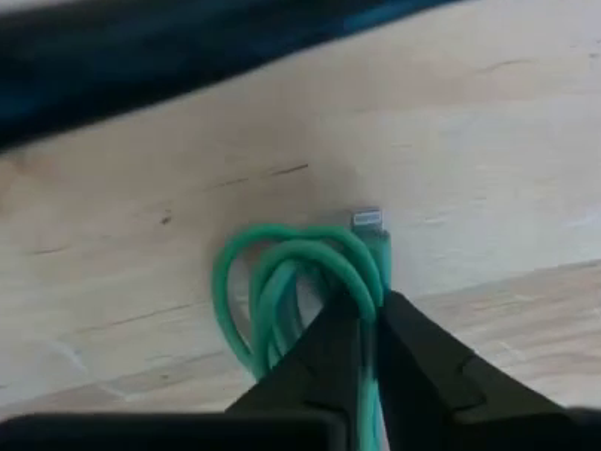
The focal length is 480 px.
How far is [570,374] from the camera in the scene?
0.436ft

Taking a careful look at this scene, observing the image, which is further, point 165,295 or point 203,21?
point 165,295

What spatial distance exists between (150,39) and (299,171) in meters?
0.034

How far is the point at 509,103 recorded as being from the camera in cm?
9.4

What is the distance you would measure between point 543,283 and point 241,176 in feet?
0.258

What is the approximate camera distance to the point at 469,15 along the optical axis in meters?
0.085

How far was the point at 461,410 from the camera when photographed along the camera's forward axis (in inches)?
2.24

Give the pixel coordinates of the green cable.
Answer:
(296, 283)

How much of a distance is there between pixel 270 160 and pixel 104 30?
3.4cm

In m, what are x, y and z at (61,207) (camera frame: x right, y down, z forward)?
(-0.043, -0.003, 0.089)

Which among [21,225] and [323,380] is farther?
[21,225]

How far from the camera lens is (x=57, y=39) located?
0.253 feet

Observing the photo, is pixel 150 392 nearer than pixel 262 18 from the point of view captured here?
No

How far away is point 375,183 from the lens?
0.318 ft

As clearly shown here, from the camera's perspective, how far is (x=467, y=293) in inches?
4.47

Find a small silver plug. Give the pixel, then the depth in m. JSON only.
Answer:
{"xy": [368, 221], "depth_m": 0.100}

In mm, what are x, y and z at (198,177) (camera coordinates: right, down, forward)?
(-19, -9, 91)

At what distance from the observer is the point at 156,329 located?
10.4cm

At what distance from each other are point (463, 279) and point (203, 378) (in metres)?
0.065
